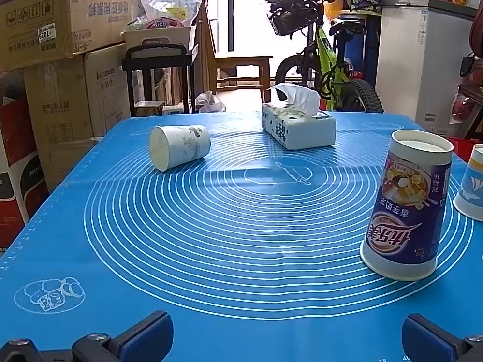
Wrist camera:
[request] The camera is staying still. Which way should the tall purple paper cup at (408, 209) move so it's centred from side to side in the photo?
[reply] Left
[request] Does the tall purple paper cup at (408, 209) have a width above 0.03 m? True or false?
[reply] True
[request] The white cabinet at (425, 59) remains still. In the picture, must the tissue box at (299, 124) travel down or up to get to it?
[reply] Up
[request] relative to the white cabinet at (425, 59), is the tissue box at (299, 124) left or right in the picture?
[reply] Left
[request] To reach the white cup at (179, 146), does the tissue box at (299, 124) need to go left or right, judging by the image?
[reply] Left
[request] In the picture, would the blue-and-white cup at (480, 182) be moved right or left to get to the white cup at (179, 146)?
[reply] Left
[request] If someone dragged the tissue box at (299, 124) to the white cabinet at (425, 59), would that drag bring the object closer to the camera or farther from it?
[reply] Farther
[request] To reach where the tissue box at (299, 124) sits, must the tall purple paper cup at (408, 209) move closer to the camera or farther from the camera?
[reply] Farther
